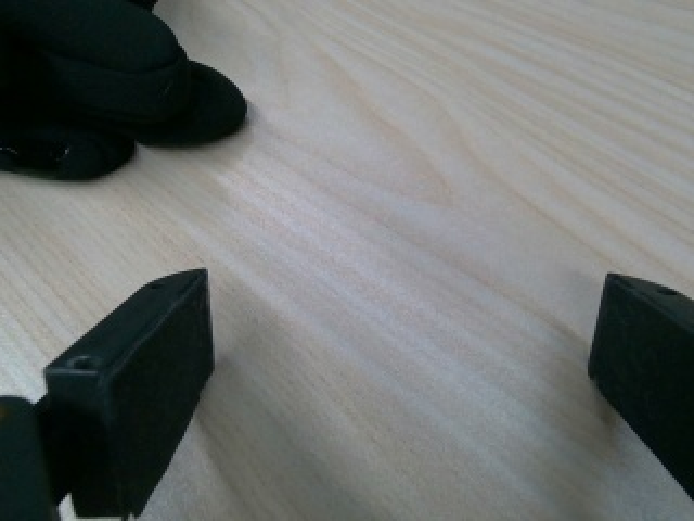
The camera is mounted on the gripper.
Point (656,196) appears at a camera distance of 124 mm.
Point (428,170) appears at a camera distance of 128 mm.
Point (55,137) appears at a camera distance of 121 mm.
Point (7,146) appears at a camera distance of 121 mm.
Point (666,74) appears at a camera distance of 146 mm.
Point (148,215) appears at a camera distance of 122 mm.
